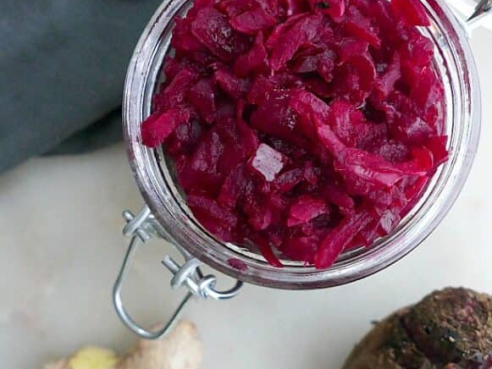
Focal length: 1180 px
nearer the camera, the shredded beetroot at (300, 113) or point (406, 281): shredded beetroot at (300, 113)
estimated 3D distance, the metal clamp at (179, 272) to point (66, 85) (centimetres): 9
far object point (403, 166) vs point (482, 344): point (482, 344)
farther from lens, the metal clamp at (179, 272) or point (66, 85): point (66, 85)
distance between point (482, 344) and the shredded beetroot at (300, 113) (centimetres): 10
